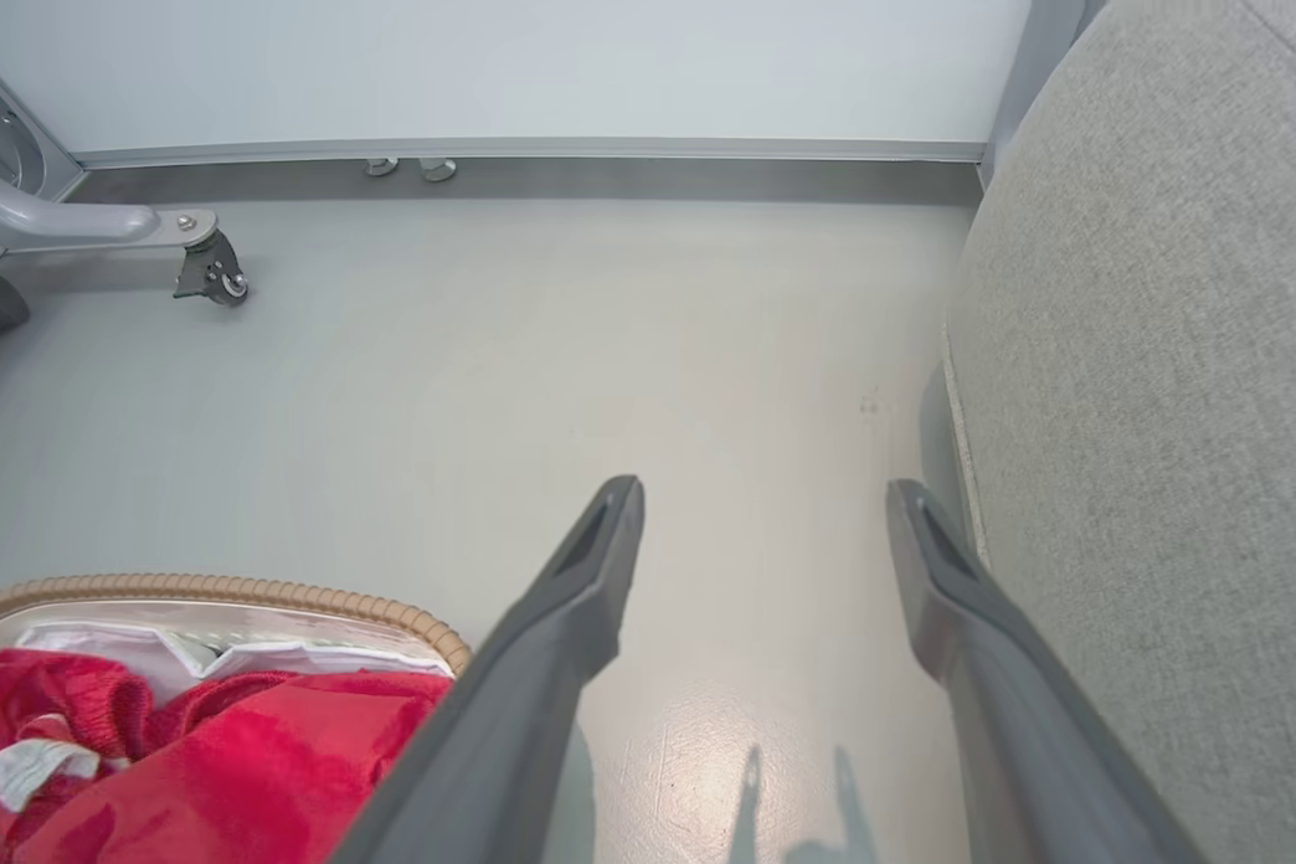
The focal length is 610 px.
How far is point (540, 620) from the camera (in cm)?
7.7
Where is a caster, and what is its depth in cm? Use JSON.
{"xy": [214, 274], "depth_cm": 53.6}
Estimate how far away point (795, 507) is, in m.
0.450
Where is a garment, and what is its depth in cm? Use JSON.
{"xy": [198, 796], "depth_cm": 24.1}
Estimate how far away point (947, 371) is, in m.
0.367
